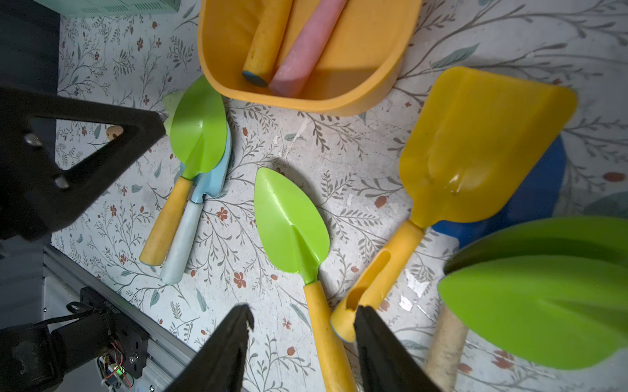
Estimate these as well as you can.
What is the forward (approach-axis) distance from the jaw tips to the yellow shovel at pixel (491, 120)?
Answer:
approximately 8.0 centimeters
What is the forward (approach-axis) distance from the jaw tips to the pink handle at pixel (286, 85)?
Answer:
approximately 13.8 centimeters
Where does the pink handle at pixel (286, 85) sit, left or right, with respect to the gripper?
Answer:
left
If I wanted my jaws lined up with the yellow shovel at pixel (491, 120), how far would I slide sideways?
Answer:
right: 11.6 centimeters
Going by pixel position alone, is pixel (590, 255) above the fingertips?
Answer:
yes
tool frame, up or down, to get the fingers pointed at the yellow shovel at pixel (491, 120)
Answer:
up
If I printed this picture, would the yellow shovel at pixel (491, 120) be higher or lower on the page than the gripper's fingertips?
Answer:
higher
